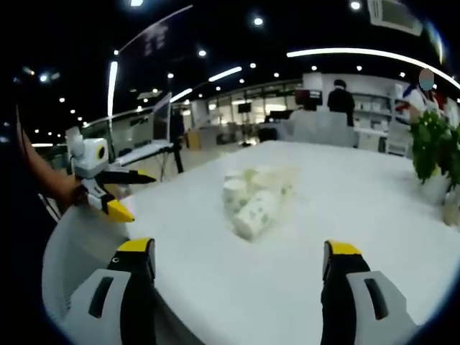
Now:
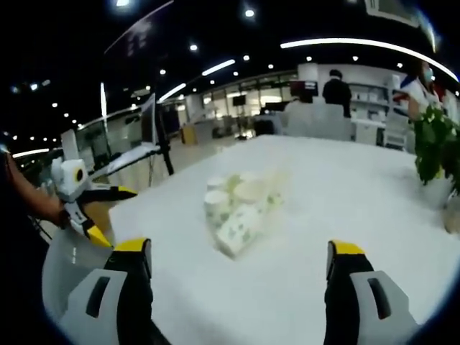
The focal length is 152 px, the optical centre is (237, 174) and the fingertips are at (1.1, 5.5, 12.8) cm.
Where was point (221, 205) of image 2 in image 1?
[240, 191]
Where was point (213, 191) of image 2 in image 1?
[232, 180]
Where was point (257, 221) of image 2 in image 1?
[274, 206]
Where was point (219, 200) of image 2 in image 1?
[238, 187]
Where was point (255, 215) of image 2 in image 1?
[272, 200]
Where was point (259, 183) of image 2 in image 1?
[274, 175]
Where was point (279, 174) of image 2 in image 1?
[290, 169]
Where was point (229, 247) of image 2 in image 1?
[250, 227]
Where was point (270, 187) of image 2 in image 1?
[283, 179]
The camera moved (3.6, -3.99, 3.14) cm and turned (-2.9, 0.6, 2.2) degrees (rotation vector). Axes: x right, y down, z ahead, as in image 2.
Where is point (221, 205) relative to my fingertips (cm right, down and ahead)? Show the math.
Match in image 1: (240, 191)
Lens distortion: small
Without the rotation = (240, 191) rotated by (2.9, -0.6, -2.2) degrees = (239, 183)
Shift in y = 183 − 205 = -22 px
Pixels from centre = 183 − 174 = 9 px
Depth = (focal length × move down − pixels from centre × move ahead) ÷ shift = (152 × (-3.99) − 9 × 3.14) ÷ (-22) = (-606.48 − 28.26) ÷ (-22) = -634.74 ÷ (-22) = 28.9 cm
Right of the camera ≈ -3.2 cm
Down from the camera ≈ 6.0 cm
From the fingertips = (right, down, depth) − fingertips = (-3.2, 6.0, 28.9) − (1.1, 5.5, 12.8) = (-4.3, 0.5, 16.1) cm
If I closed now, would that point be between the fingertips? no
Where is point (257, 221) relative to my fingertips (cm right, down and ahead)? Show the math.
Match in image 1: (274, 206)
Lens distortion: small
Without the rotation = (274, 206) rotated by (2.9, -0.6, -2.2) degrees = (273, 197)
Shift in y = 197 − 221 = -24 px
Pixels from centre = 197 − 174 = 23 px
Depth = (focal length × move down − pixels from centre × move ahead) ÷ shift = (152 × (-3.99) − 23 × 3.14) ÷ (-24) = (-606.48 − 72.22) ÷ (-24) = -678.7 ÷ (-24) = 28.3 cm
Right of the camera ≈ 3.9 cm
Down from the camera ≈ 9.0 cm
From the fingertips = (right, down, depth) − fingertips = (3.9, 9.0, 28.3) − (1.1, 5.5, 12.8) = (2.8, 3.5, 15.5) cm
If I closed now, would that point be between the fingertips? no
